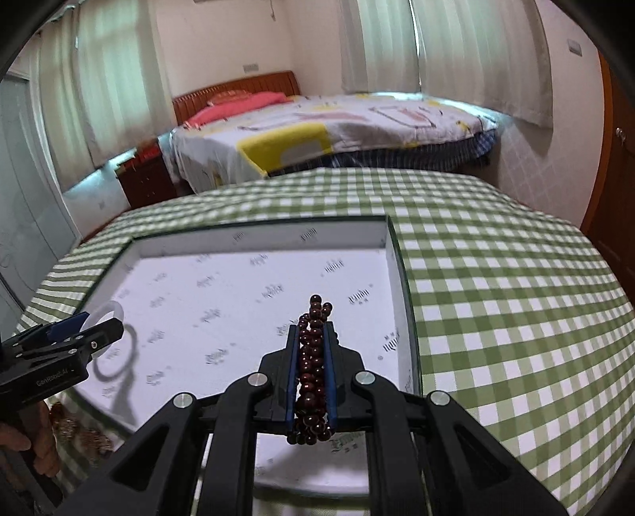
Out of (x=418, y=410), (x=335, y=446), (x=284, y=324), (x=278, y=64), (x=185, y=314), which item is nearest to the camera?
(x=418, y=410)

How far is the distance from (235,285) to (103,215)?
2.65 m

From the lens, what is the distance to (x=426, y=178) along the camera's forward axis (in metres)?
0.40

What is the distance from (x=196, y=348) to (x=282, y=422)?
5.60 inches

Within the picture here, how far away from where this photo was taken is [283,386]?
73 millimetres

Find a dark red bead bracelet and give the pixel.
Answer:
(311, 365)

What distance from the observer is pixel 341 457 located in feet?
0.35

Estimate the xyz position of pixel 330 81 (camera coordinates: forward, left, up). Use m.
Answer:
(1.809, -0.204, 1.843)

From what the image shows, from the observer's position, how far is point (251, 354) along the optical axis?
166 millimetres

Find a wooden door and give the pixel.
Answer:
(618, 190)

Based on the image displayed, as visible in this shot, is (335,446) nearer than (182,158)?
Yes

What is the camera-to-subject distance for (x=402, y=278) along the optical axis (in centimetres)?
15.9

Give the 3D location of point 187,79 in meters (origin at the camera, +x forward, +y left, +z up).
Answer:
(1.600, 1.201, 1.906)

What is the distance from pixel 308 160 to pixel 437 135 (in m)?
0.58

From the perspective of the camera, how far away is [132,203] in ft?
5.49

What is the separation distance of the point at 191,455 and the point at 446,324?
0.18 metres

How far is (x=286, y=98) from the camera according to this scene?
1.80m

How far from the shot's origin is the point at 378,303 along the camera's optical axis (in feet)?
0.60

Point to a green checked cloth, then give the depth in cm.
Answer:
(495,278), 18.3 cm

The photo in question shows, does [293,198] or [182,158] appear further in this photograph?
[182,158]
